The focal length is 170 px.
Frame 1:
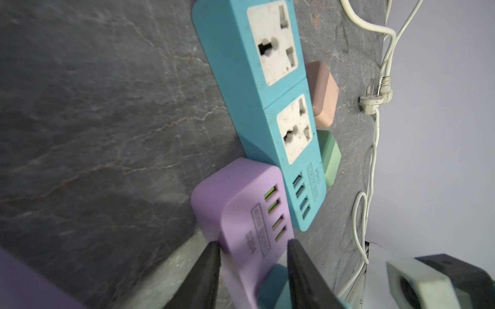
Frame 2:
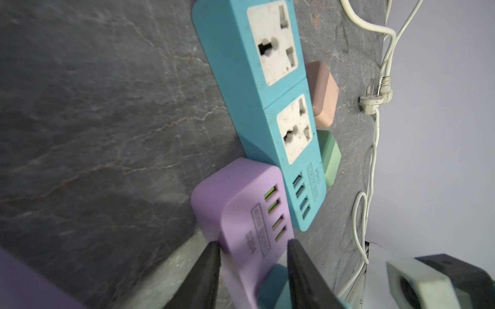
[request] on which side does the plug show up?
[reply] right
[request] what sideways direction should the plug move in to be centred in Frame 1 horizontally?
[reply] left
